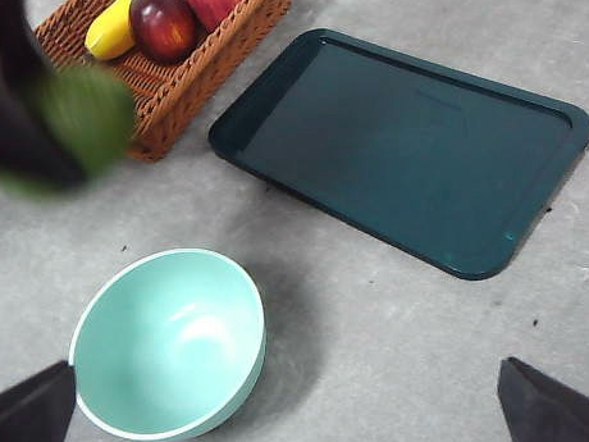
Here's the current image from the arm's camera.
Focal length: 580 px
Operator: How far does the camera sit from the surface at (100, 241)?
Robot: 465 mm.
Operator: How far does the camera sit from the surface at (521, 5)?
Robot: 514 mm.
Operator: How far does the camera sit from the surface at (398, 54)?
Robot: 504 mm.
